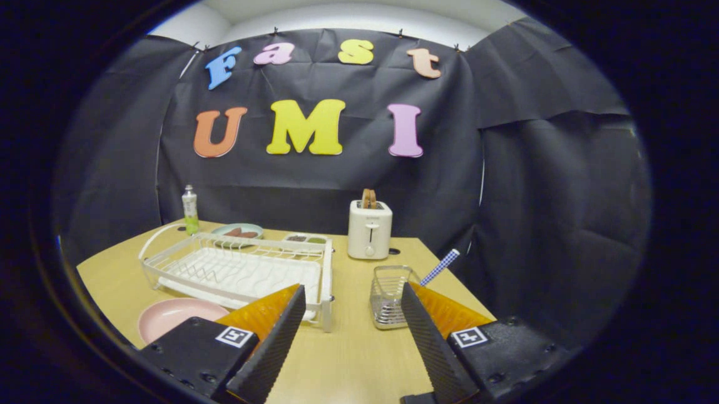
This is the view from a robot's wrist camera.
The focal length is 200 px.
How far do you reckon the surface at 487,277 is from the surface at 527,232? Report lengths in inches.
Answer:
About 13.2 inches, straight-line.
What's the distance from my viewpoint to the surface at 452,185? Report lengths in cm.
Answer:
It's about 94.4 centimetres away.
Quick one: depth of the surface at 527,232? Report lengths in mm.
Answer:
Depth: 569 millimetres.
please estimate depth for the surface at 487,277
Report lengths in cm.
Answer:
Maybe 75.3 centimetres.
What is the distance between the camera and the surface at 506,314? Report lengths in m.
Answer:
I'd say 0.533 metres.
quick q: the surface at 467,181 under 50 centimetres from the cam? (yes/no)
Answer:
no
